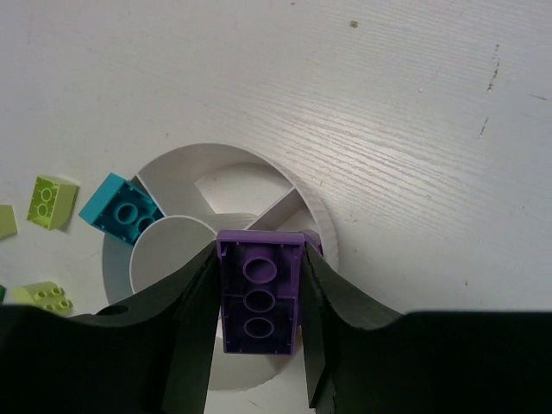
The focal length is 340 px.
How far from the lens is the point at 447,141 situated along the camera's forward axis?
0.815 ft

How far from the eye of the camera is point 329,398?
73 millimetres

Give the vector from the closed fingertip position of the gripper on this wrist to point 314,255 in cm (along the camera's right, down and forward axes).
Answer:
(2.0, 0.0, -2.4)

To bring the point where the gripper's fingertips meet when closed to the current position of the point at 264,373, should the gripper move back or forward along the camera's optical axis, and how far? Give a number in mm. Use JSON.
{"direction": "forward", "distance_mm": 40}

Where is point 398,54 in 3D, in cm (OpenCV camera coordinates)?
(9.4, -12.1, 25.8)

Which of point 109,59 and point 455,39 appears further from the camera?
point 109,59

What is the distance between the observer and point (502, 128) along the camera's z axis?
238 mm

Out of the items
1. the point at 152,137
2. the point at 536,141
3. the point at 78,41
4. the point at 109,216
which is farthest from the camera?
the point at 78,41

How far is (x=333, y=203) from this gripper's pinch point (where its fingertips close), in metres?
0.134

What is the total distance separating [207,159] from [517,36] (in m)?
0.234

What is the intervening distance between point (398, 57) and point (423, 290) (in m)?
0.179

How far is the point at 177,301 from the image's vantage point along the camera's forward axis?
83 mm

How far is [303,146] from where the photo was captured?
278mm

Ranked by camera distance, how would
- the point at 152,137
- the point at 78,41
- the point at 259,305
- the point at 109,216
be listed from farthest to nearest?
the point at 78,41 > the point at 152,137 > the point at 109,216 > the point at 259,305

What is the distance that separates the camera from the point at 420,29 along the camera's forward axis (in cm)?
25.4

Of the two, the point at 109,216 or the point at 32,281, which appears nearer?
the point at 109,216

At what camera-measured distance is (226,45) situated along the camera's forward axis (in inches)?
11.75

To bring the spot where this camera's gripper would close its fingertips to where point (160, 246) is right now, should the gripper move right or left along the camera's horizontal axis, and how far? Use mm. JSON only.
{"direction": "left", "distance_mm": 59}

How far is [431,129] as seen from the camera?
9.90 inches

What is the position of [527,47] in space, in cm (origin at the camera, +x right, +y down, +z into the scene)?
(17.6, -11.6, 23.4)

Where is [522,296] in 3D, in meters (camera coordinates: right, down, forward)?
(0.172, 0.059, 0.234)

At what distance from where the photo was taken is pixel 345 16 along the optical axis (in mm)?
270

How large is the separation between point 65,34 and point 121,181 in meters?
0.266

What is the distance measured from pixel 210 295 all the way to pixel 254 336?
0.038 m

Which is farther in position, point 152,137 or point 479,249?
point 152,137

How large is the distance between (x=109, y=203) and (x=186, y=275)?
4.49 inches

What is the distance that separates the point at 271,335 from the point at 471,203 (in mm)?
184
